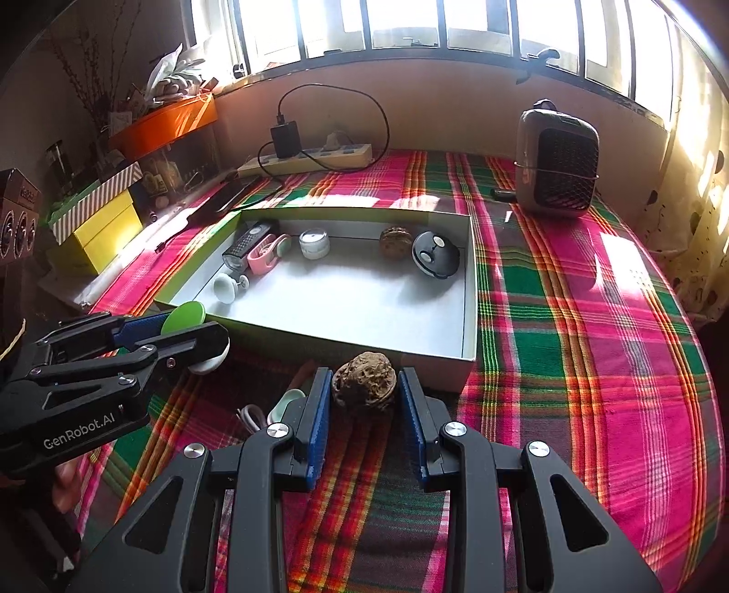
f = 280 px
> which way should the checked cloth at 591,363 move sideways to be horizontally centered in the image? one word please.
Left.
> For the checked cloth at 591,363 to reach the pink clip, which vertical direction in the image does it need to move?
Up.
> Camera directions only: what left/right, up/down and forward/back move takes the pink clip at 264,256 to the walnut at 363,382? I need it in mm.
Right by 88 millimetres, then down by 73 millimetres, then back by 134 millimetres.
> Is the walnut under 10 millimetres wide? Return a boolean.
False
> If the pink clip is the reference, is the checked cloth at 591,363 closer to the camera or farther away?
Closer.
